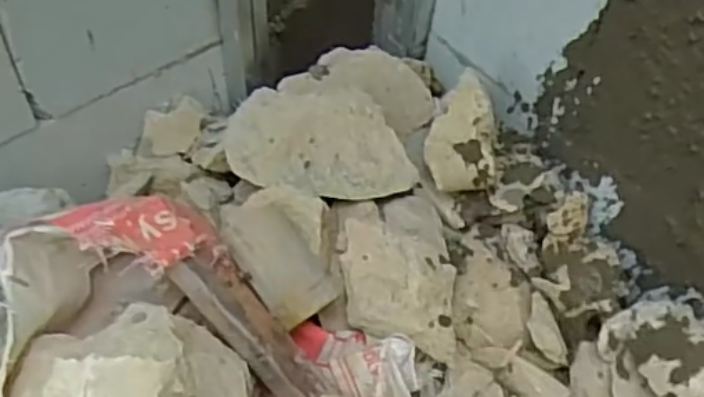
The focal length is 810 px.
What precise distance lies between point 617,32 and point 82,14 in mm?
493

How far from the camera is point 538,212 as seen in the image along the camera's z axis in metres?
0.861

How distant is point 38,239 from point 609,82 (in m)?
0.559

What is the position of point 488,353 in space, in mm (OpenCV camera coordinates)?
(136, 153, 801)

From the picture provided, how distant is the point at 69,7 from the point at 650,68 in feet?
1.738

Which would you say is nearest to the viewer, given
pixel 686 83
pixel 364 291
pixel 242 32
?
pixel 686 83

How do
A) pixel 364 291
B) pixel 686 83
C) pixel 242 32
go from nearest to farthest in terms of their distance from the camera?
1. pixel 686 83
2. pixel 364 291
3. pixel 242 32

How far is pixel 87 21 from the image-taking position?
77.6cm

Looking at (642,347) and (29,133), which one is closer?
(642,347)

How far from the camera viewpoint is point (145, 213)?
76.0 centimetres

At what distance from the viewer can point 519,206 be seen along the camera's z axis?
847 mm

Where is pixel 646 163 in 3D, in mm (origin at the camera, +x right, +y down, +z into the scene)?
(286, -33, 788)

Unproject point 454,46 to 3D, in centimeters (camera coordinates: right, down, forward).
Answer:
(11.5, -17.1, 91.8)

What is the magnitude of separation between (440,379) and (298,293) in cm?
18.0

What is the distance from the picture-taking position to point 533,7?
803mm

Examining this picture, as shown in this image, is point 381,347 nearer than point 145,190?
Yes

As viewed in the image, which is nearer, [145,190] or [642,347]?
[642,347]

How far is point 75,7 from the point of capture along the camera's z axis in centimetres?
75.8

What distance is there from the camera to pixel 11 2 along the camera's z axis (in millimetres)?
706

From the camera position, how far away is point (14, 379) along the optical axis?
2.111 feet

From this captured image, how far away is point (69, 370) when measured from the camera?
626 mm

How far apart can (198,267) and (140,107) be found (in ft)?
0.847

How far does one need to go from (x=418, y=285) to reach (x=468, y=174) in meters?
0.118
